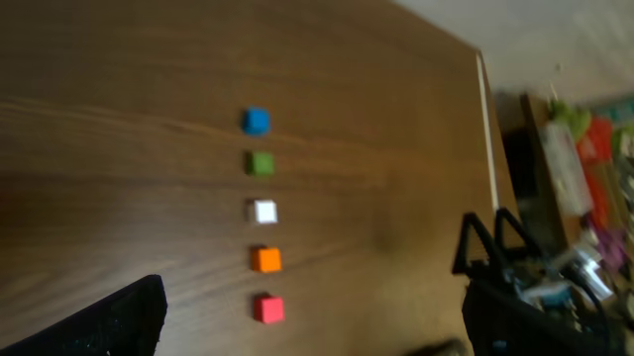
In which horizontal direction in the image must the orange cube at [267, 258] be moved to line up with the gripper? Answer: right
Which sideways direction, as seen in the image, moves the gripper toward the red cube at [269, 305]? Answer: left
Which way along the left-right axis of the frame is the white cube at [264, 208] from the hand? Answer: left
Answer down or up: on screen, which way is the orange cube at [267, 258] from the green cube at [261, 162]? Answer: down
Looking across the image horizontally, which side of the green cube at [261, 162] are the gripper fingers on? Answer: right
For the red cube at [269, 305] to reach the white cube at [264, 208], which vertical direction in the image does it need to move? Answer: up
